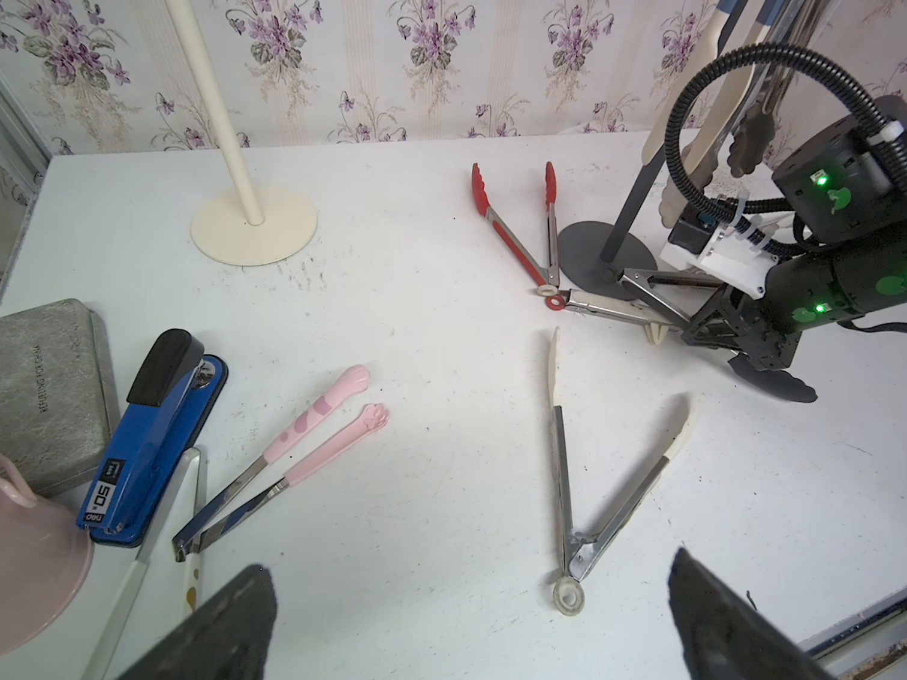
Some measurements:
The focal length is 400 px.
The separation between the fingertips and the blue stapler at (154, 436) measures 0.315m.
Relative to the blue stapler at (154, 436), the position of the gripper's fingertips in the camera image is lower.
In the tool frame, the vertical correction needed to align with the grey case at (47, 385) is 0.075m down.
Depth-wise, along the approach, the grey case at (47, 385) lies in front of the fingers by 0.210m.
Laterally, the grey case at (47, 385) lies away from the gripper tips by 0.334m left.
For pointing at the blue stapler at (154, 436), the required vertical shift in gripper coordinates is down.
